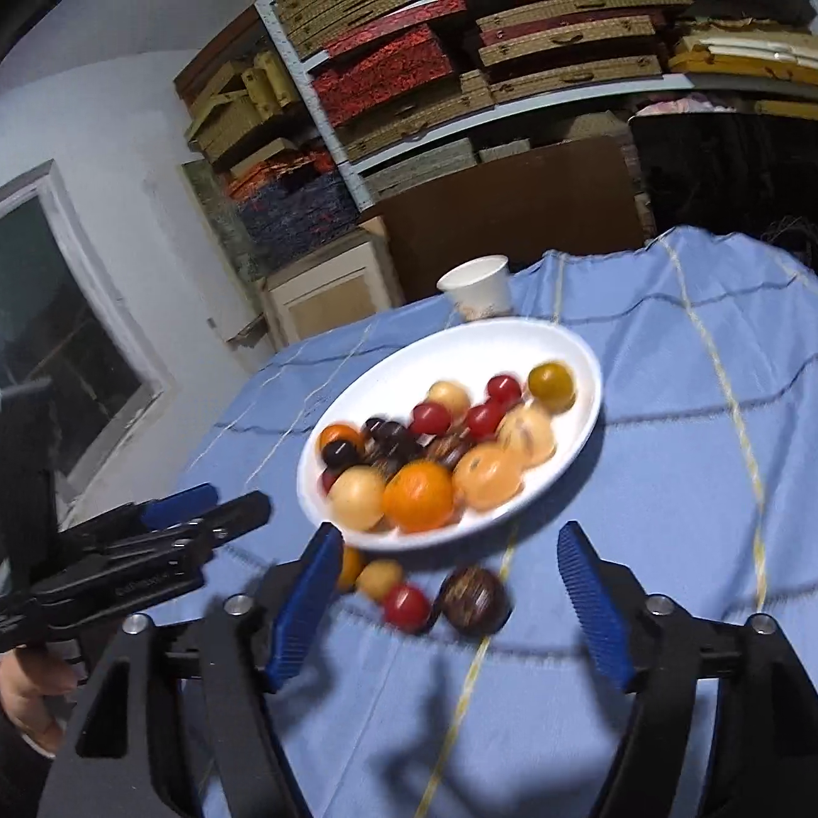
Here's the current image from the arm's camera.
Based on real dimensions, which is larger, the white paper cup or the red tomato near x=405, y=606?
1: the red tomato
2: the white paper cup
2: the white paper cup
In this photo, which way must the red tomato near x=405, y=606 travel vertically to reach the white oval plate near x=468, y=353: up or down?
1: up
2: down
1: up
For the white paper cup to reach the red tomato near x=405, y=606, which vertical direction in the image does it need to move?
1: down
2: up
1: down
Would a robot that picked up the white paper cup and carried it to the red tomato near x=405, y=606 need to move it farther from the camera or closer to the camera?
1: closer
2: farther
1: closer
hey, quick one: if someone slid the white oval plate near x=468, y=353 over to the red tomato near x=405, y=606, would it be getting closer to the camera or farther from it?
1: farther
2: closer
2: closer
